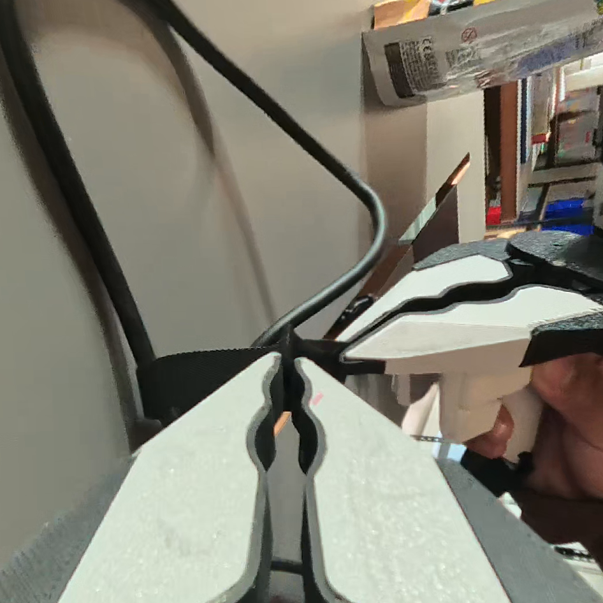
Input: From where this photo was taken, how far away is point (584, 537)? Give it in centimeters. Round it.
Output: Roughly 28cm from the viewpoint.
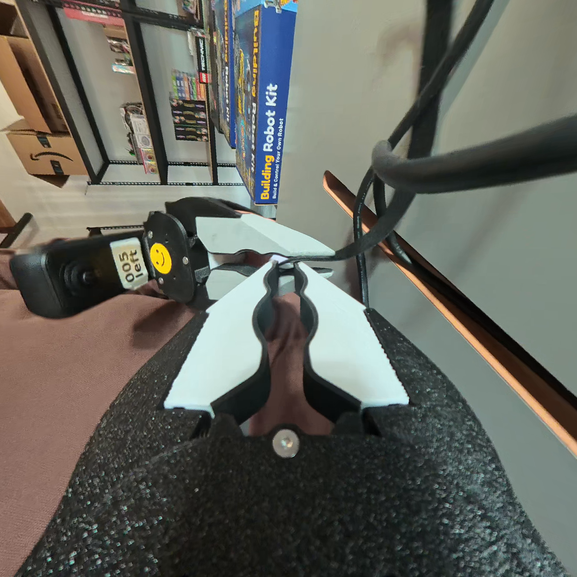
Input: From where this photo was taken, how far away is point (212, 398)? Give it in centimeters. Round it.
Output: Roughly 6cm from the viewpoint.
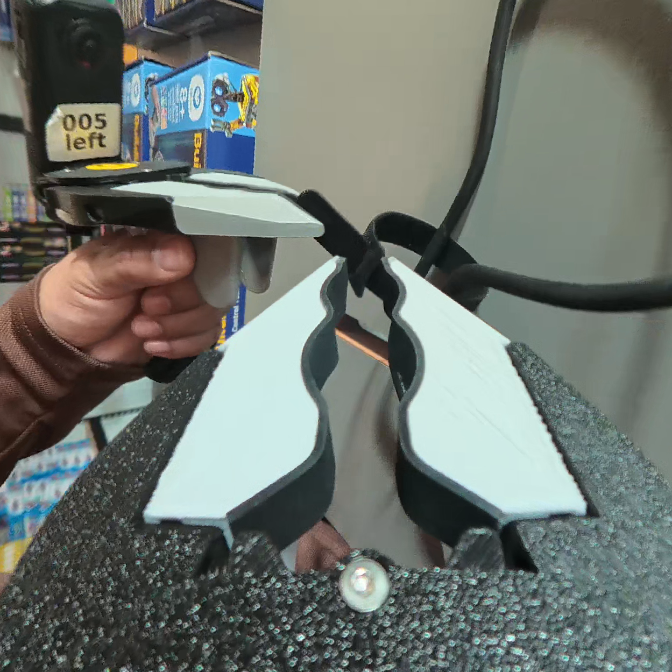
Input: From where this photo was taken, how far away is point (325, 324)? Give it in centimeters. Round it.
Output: Roughly 10cm from the viewpoint.
